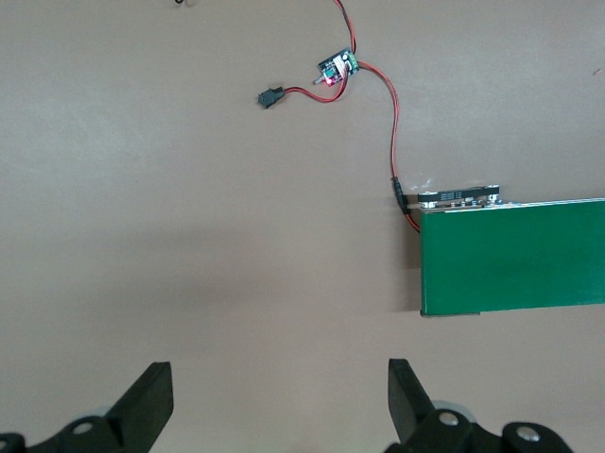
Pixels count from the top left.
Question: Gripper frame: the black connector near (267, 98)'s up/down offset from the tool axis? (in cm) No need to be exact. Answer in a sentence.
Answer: Offset is 22 cm up.

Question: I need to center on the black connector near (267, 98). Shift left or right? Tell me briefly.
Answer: Left!

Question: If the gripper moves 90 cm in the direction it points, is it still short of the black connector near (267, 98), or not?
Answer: No

